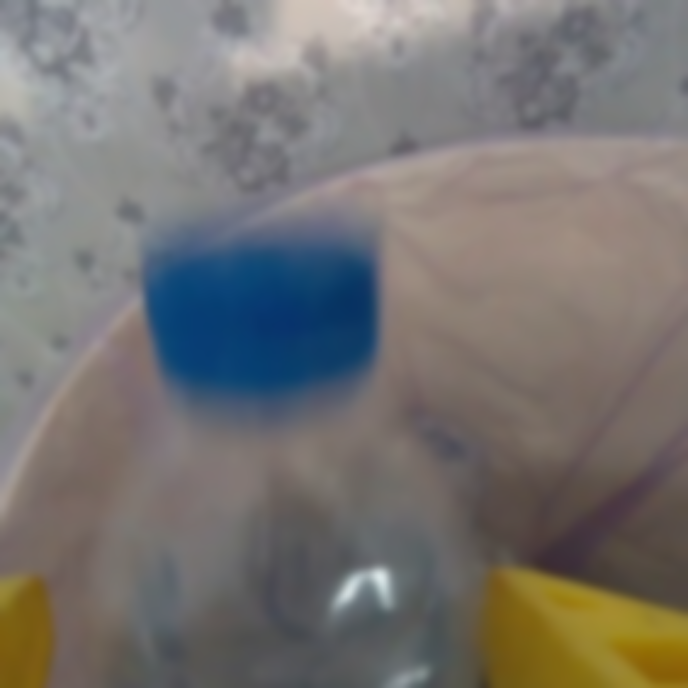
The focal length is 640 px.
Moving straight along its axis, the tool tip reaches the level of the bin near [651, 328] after 145 mm.
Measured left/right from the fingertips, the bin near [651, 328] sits 143 mm right.
